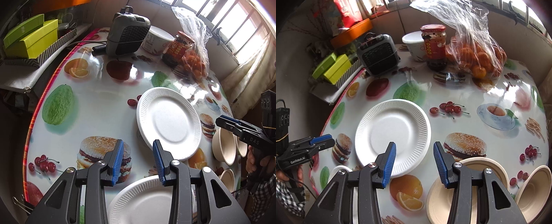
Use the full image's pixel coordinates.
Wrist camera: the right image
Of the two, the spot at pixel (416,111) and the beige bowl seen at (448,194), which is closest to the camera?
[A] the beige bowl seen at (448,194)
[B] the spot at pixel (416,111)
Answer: A
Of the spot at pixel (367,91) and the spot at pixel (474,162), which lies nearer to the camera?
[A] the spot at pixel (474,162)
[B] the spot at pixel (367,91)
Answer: A
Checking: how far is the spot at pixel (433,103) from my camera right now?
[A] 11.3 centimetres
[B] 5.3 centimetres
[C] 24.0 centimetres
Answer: C
